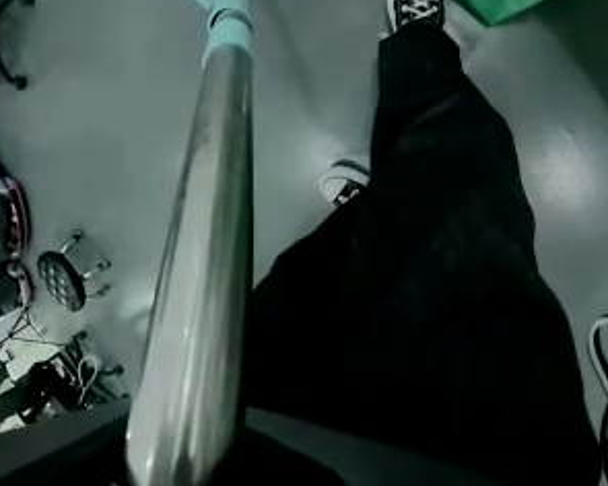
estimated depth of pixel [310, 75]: 0.736 m.
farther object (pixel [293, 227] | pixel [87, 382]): Pixel [87, 382].
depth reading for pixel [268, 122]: 0.814 m.
